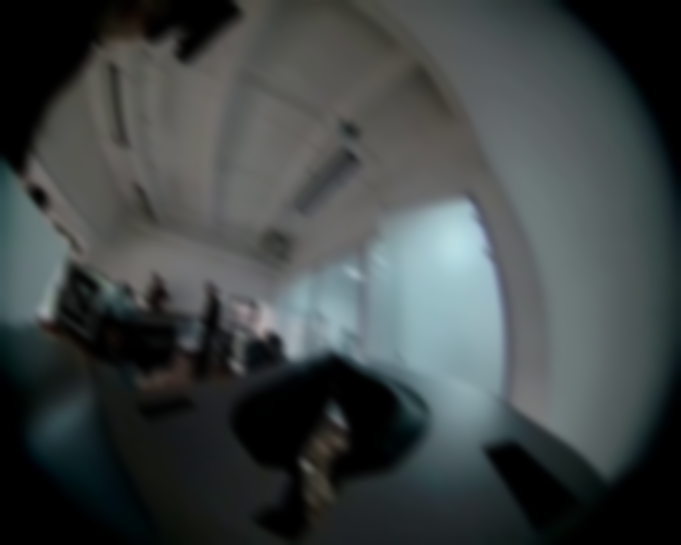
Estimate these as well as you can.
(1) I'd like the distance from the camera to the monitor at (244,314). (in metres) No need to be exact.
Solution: 4.3 meters
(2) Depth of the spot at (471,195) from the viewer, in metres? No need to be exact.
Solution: 1.2 meters
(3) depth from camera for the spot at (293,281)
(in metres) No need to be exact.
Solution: 3.8 meters
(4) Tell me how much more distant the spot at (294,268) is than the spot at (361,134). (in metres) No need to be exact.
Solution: 2.0 meters
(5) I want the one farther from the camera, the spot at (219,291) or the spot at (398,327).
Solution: the spot at (219,291)
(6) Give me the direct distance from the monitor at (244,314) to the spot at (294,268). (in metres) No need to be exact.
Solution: 2.2 meters
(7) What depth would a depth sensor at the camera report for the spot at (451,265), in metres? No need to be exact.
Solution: 1.1 meters
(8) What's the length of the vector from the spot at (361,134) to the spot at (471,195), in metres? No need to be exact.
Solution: 1.8 meters
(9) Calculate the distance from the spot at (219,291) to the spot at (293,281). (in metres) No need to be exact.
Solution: 2.3 meters
